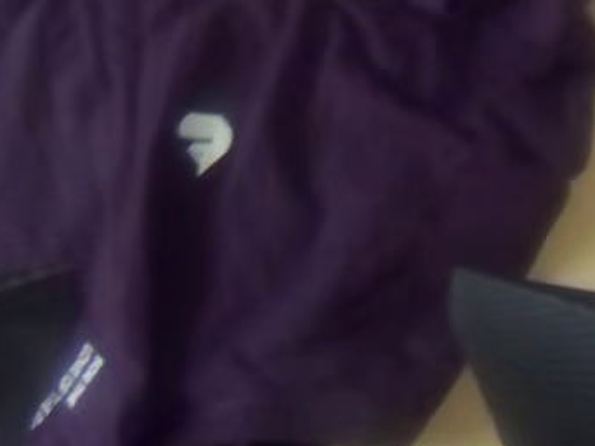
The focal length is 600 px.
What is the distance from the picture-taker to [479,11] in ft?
0.949

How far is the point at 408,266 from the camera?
276 millimetres

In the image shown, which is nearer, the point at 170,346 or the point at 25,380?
the point at 25,380

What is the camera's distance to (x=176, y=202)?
0.315m

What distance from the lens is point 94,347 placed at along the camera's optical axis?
12.42 inches

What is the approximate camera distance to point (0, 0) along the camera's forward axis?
0.365 metres

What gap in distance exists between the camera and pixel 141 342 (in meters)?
0.293

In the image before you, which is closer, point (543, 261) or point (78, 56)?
point (543, 261)

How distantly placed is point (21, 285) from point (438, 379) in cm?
23.0

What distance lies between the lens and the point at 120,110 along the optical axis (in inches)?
13.18

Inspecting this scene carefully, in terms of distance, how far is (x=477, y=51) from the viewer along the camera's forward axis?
0.937 ft

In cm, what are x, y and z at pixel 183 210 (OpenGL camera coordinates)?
(-6.1, 0.6, -31.5)

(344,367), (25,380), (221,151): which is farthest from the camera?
(221,151)

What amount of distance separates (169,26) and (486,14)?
18.6 cm

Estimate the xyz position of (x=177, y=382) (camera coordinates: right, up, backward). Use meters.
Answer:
(-0.060, -0.083, -0.293)

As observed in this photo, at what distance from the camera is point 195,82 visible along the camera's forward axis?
12.94 inches

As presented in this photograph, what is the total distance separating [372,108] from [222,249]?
105mm

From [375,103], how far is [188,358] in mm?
161

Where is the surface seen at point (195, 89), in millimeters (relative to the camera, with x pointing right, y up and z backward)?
(-58, 75, -329)

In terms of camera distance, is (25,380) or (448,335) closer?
(25,380)

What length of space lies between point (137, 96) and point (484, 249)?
21.0cm

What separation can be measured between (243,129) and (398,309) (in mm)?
125

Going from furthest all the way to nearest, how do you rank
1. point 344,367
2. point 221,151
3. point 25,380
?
point 221,151, point 344,367, point 25,380
